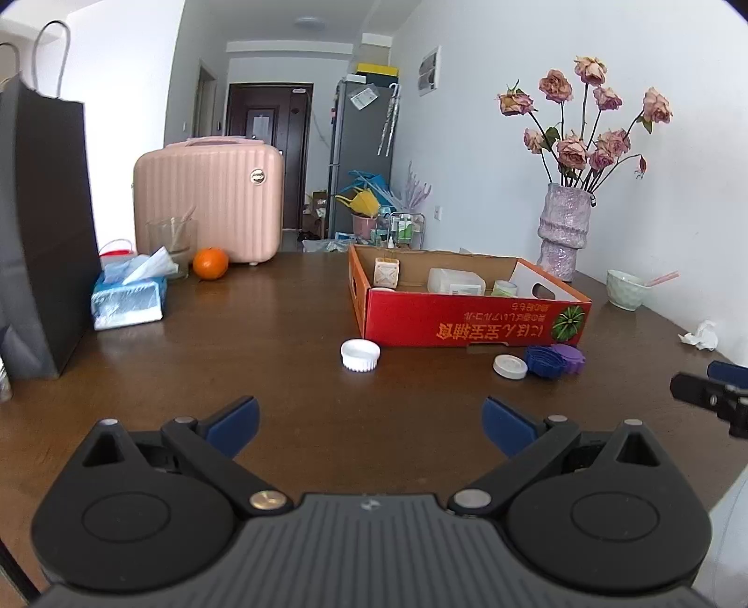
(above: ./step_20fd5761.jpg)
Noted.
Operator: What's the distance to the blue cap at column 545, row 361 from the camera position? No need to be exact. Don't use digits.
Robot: thirty-seven centimetres
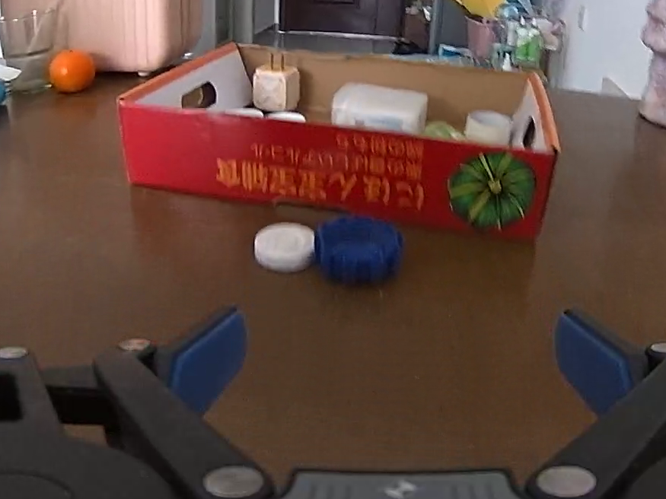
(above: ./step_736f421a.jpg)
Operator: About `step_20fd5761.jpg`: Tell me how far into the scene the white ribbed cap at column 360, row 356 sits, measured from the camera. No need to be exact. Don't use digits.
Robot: thirty-five centimetres
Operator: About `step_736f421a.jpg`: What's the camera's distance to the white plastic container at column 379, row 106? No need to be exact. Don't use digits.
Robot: fifty-three centimetres
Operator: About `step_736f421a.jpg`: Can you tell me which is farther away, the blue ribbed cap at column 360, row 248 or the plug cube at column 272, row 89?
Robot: the plug cube
